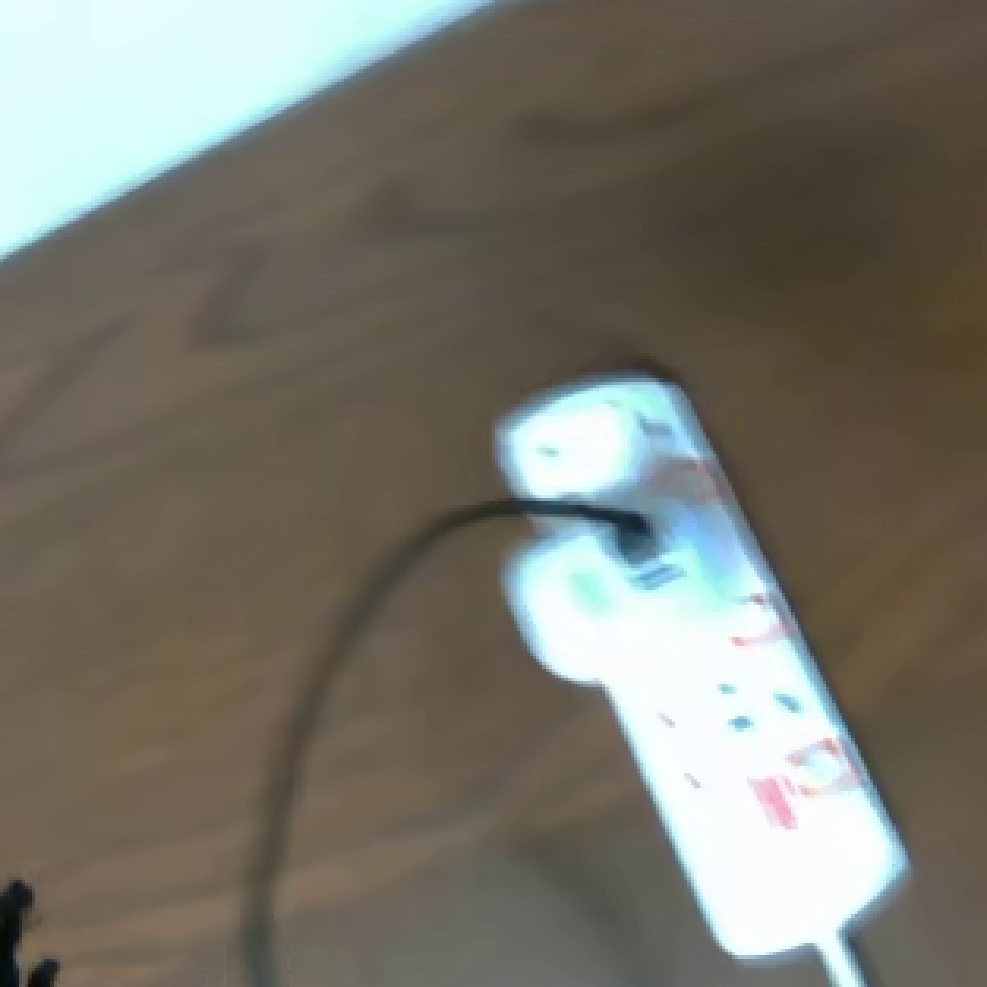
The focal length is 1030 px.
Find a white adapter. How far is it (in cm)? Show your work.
Position in the image: (654, 619)
Opposite edges: (653, 799), (834, 710)
Size in the image = √((834 - 653)² + (799 - 710)²) = 202 px
Real size ≈ 6.9 cm
Depth = focal length × real size / size in the image = 1030 × 6.9 / 202 = 35.2 cm
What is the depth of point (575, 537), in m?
0.341
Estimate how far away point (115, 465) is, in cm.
46.5
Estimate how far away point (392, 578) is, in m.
0.418
